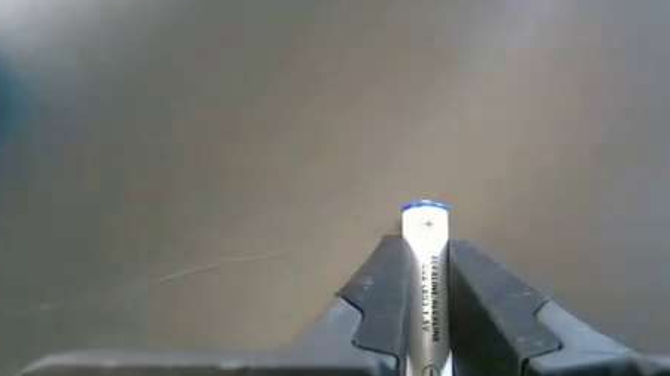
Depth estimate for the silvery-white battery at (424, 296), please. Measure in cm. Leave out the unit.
9.2
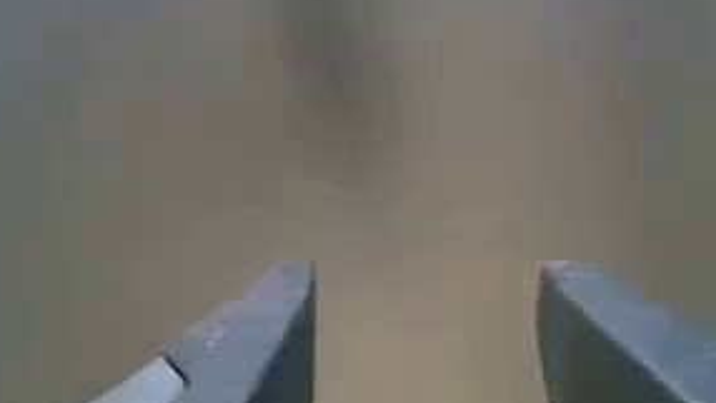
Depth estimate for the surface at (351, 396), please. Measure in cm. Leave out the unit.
30.7
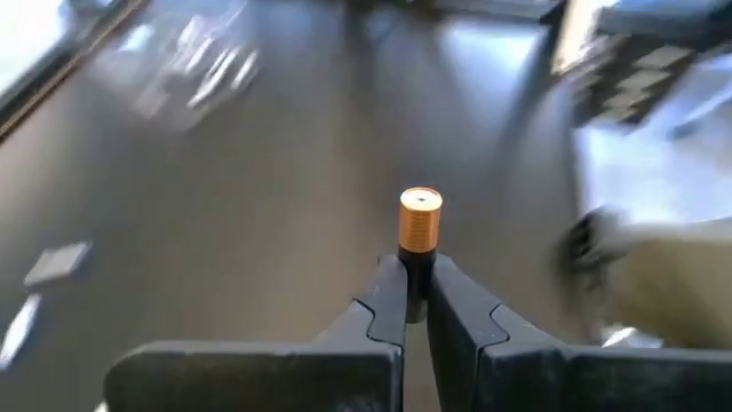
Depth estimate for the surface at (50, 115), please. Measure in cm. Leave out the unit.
49.9
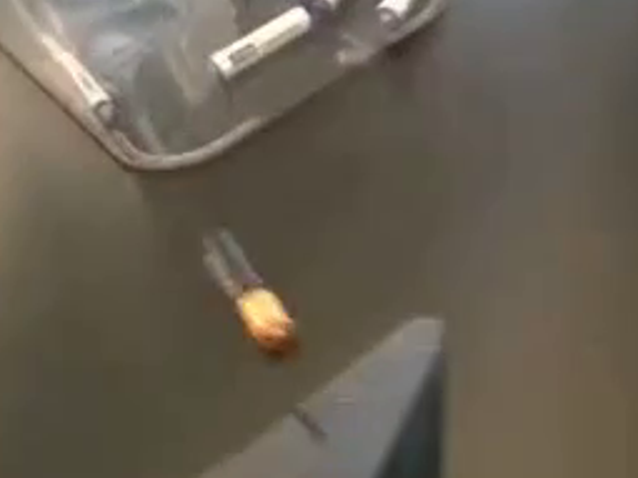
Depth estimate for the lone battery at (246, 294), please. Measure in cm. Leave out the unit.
24.8
